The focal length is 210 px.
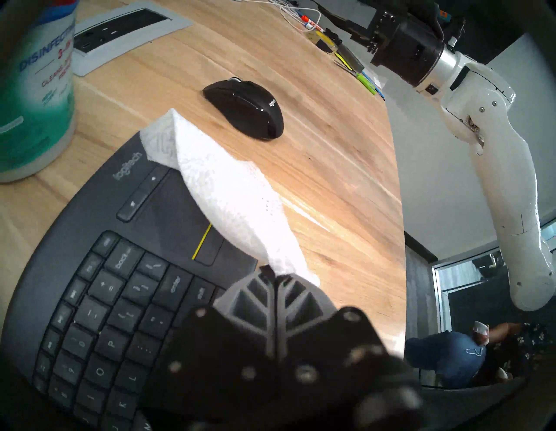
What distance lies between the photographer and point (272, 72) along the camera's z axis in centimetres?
36.2

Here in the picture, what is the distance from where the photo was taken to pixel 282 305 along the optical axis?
0.091 meters

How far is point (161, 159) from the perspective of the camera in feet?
0.524

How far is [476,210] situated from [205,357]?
6.538ft

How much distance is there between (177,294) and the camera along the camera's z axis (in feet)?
0.432

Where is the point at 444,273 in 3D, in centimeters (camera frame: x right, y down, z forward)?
(182.4, 65.0, 206.3)

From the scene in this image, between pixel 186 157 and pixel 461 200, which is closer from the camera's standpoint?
pixel 186 157

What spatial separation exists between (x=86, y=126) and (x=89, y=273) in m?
0.134

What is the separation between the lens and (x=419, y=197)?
1416mm

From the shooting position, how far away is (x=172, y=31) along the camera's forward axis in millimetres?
270

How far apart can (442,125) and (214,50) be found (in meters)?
1.217

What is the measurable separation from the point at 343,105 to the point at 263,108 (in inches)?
12.37

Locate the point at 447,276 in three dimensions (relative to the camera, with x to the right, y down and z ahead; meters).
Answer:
(1.848, 0.676, 2.025)

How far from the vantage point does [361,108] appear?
0.529 m

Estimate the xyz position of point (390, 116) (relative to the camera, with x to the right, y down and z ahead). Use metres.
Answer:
(0.604, -0.518, 1.050)

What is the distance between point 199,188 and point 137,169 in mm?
50

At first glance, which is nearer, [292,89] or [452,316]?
[292,89]

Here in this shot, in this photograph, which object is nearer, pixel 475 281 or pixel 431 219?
pixel 431 219

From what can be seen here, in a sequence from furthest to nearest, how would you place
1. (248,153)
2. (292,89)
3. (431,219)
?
1. (431,219)
2. (292,89)
3. (248,153)

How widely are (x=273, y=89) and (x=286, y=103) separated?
3.3 centimetres

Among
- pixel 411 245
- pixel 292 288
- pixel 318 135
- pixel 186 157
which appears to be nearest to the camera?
pixel 292 288

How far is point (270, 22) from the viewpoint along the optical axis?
50.0 cm

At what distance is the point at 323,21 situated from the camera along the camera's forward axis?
0.788 metres
